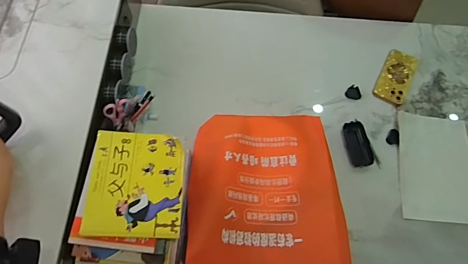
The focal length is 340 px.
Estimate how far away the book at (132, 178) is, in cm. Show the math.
Endpoints: (132, 132), (132, 237)
Physical size ≈ 18.7 cm
Apparent size = 237 − 132 = 105 px
Depth = focal length × physical size ÷ apparent size = 340 × 18.7 ÷ 105 = 60.6 cm
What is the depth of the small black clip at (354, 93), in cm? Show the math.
Endpoints: (344, 94), (361, 94)
Physical size ≈ 4.4 cm
Apparent size = 361 − 344 = 17 px
Depth = focal length × physical size ÷ apparent size = 340 × 4.4 ÷ 17 = 88.0 cm
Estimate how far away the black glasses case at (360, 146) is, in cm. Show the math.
Endpoints: (350, 121), (365, 166)
Physical size ≈ 11.5 cm
Apparent size = √((365 − 350)² + (166 − 121)²) = 47 px
Depth = focal length × physical size ÷ apparent size = 340 × 11.5 ÷ 47 = 83.2 cm
